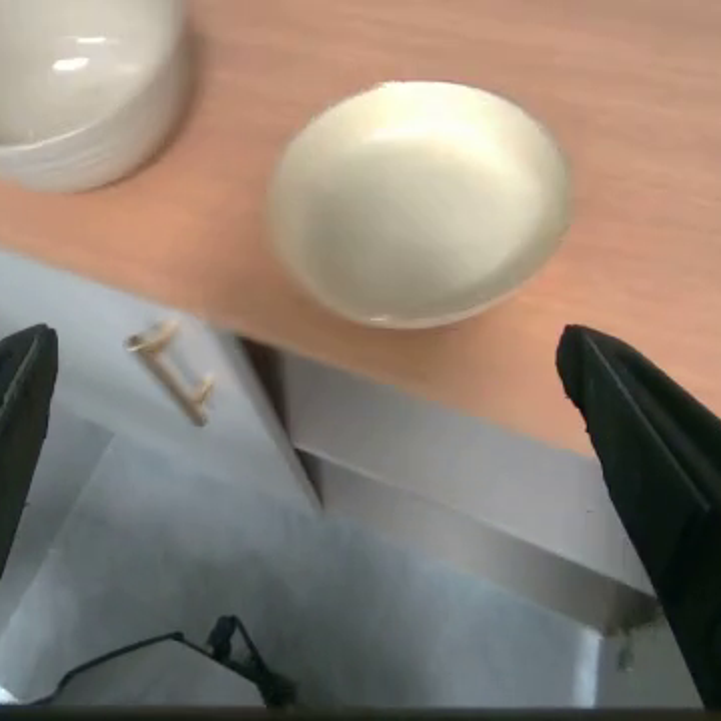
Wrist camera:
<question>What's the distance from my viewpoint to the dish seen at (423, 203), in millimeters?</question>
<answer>304mm</answer>
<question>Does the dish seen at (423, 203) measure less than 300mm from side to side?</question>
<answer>yep</answer>
